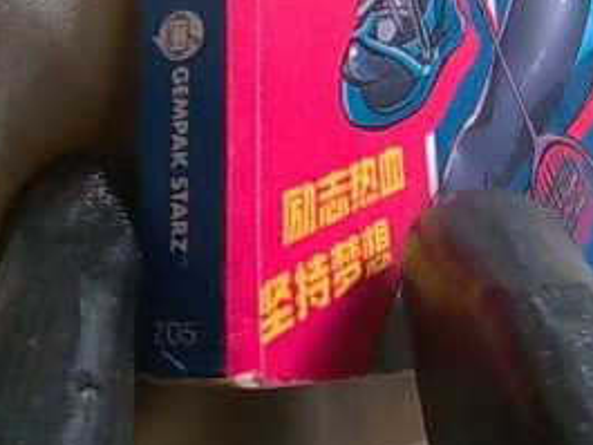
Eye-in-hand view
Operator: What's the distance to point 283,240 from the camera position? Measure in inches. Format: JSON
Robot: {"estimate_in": 3.7}
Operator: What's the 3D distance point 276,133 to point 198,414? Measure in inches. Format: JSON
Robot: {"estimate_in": 1.2}
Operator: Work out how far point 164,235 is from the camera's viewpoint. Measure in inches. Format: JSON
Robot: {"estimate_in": 3.5}
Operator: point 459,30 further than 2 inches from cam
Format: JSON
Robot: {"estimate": true}
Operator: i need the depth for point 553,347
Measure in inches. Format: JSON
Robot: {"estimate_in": 2.7}
